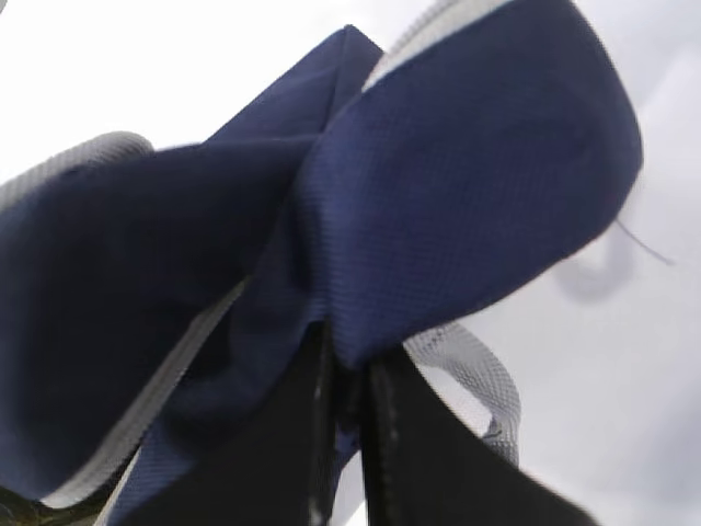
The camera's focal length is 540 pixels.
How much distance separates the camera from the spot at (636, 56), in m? 0.340
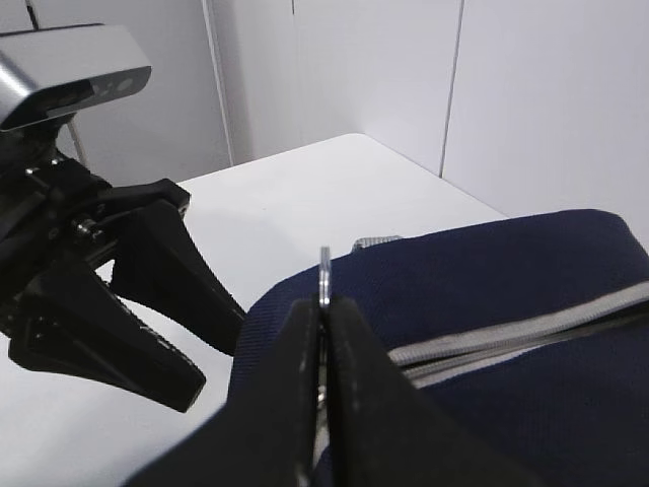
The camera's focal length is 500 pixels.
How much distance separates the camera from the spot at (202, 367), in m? 0.461
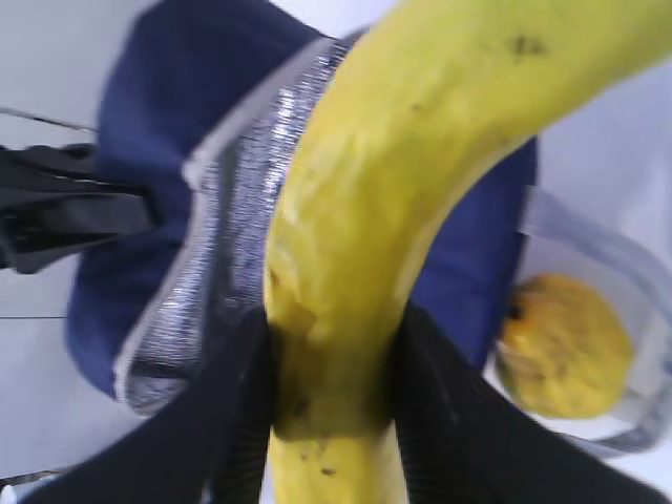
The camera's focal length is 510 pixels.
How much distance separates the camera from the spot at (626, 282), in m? 0.284
